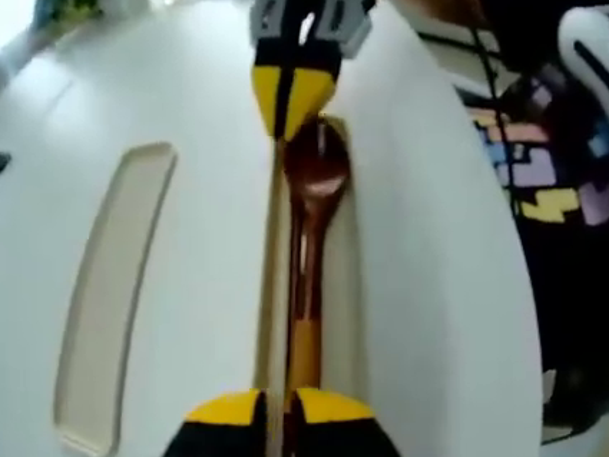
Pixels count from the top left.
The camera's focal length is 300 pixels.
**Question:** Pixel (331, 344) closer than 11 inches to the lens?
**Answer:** yep

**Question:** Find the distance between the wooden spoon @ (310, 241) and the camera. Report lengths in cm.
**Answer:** Around 16.4 centimetres.

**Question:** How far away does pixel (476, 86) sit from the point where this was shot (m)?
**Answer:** 0.405 metres.

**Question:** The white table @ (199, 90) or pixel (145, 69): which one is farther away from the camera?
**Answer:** It would be pixel (145, 69).

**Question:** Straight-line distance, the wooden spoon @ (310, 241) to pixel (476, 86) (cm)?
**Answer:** That's roughly 45.1 centimetres.

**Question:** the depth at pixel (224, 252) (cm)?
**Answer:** I'd say 17.6 centimetres.

